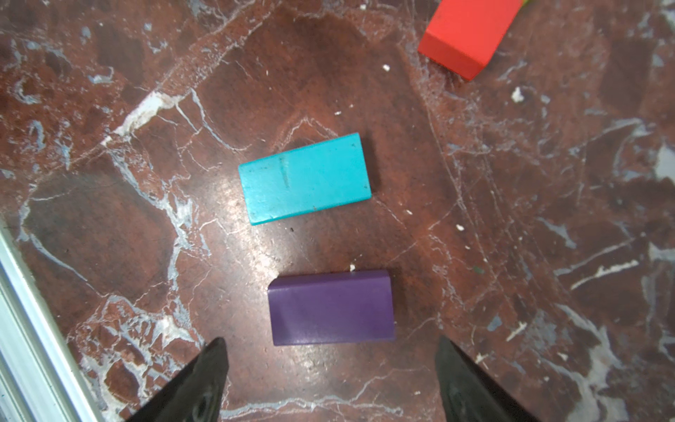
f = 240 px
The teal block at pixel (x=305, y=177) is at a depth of 11.3 centimeters.
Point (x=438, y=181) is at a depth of 12.1 centimeters.
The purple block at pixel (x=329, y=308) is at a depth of 11.5 centimeters.
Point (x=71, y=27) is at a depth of 13.5 centimeters.
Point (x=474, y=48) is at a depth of 10.2 centimeters.
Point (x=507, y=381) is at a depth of 12.4 centimeters.
